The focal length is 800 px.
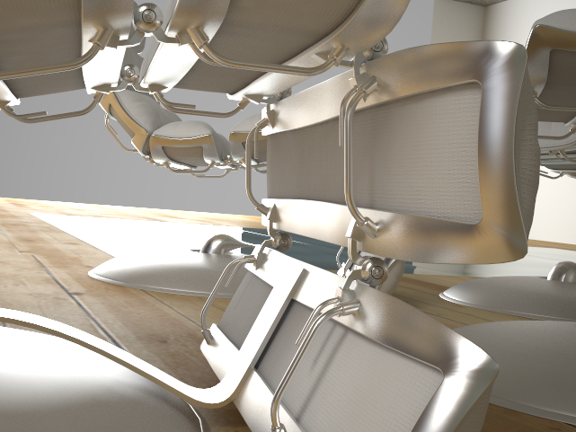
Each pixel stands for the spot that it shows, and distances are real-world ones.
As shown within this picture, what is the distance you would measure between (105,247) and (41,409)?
1.98 m

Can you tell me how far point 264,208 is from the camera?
2.85 ft

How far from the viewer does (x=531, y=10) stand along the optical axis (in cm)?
795

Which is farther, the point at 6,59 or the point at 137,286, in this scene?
the point at 137,286

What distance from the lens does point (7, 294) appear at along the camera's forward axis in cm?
135

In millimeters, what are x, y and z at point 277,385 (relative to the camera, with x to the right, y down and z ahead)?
(-8, 130, 616)

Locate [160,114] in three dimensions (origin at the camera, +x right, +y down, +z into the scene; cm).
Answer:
(-26, -21, 162)

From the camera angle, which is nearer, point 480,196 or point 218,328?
point 480,196

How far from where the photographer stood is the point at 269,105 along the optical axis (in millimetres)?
844

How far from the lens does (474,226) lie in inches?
17.9

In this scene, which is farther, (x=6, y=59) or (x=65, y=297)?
(x=65, y=297)

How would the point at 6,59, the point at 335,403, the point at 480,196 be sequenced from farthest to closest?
the point at 6,59
the point at 335,403
the point at 480,196

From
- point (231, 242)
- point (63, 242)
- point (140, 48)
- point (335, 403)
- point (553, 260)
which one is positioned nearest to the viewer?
point (335, 403)

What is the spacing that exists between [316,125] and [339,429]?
29 cm

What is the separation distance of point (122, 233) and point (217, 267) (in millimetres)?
1669

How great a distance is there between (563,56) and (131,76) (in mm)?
442

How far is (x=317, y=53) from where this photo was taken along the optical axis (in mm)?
556

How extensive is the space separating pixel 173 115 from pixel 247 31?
1.38 metres

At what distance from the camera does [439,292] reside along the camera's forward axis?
6.59ft

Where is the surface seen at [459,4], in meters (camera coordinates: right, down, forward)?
(1.84, -2.27, 8.50)

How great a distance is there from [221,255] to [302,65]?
116cm

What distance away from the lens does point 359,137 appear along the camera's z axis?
59 centimetres

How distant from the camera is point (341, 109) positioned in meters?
0.55
